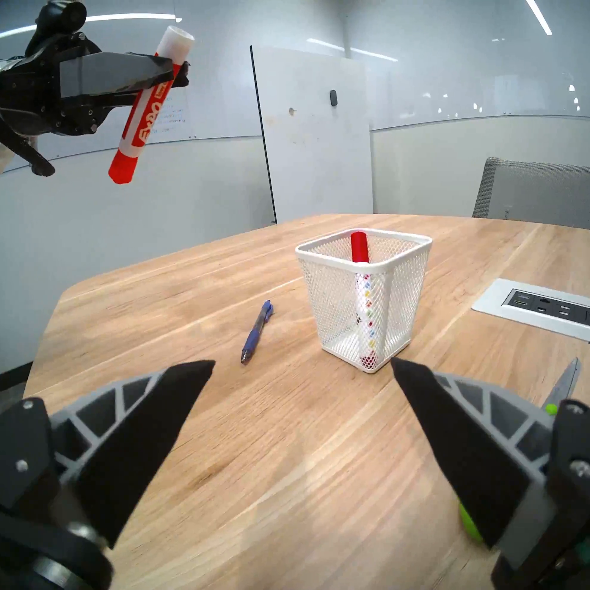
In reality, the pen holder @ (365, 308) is 11 centimetres wide.
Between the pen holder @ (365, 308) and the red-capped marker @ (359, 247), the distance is 9 centimetres.
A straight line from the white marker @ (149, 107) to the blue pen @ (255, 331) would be 24 centimetres long.
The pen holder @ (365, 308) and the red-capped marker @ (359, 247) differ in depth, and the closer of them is the pen holder.
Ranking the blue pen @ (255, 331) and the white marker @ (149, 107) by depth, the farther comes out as the blue pen.
